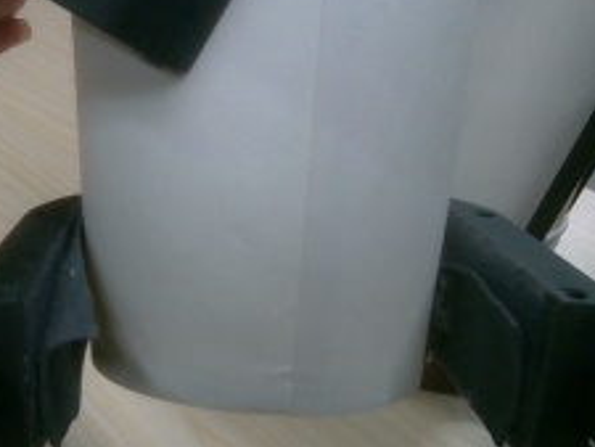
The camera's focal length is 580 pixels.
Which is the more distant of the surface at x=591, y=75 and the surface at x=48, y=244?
the surface at x=591, y=75
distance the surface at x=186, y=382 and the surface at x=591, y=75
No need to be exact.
about 171 mm
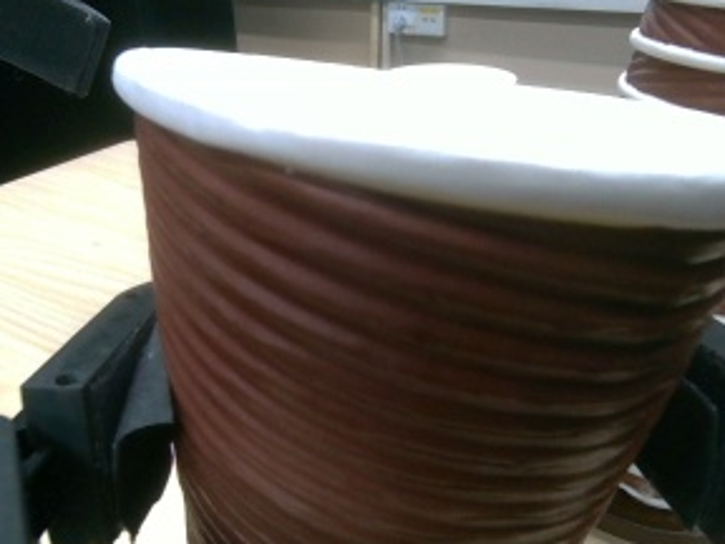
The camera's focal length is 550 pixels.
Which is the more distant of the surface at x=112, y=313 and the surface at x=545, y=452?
the surface at x=112, y=313
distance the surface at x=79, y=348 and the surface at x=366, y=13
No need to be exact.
about 1726 mm
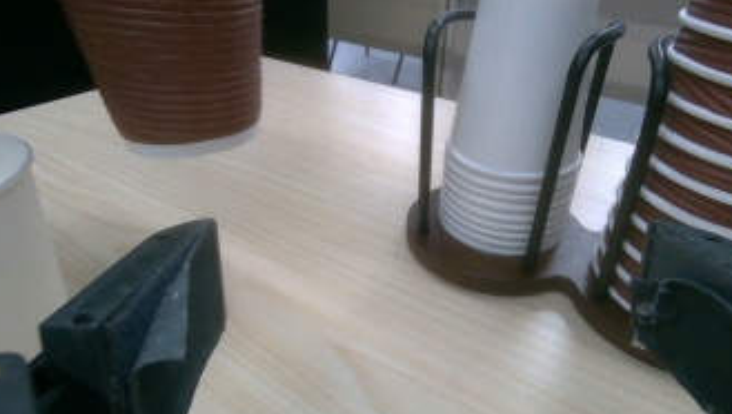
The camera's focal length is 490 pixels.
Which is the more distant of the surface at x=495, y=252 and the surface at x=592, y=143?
the surface at x=592, y=143
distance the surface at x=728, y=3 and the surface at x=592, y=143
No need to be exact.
about 274 mm
